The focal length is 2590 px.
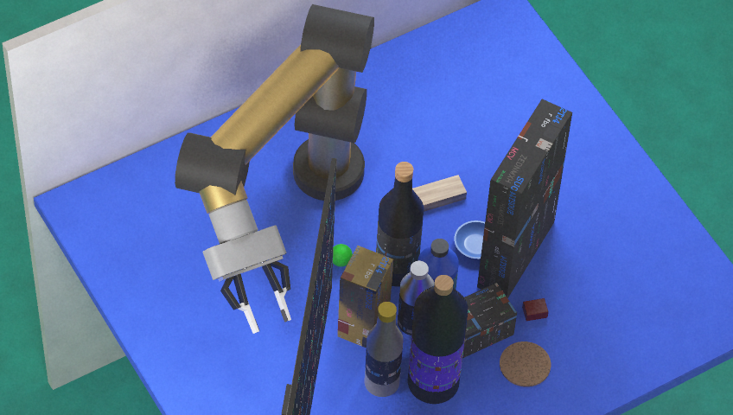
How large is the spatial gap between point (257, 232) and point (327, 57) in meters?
0.32

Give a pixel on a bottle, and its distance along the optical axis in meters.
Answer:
(437, 342), 4.210 meters

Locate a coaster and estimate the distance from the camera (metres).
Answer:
(525, 364), 4.418 metres

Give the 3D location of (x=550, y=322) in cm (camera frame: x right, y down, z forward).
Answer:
(31.7, 19.9, 447.2)

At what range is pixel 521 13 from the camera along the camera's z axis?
485.5 centimetres

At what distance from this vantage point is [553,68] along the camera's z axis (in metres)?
4.78

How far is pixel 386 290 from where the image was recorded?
4354 mm

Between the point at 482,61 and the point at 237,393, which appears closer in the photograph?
the point at 237,393

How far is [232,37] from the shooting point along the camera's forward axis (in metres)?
4.55

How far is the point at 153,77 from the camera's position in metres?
4.51

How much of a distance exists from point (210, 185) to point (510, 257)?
20.53 inches

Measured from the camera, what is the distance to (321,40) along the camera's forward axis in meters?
4.32

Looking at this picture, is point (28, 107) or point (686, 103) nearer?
point (28, 107)

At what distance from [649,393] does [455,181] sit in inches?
20.69

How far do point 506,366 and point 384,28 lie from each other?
0.73 meters

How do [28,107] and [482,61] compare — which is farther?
[482,61]

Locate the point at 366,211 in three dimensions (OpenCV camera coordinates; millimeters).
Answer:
(-1, 7, 4590)

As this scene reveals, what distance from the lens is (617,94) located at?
5600 millimetres

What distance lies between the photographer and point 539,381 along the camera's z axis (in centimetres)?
440.0
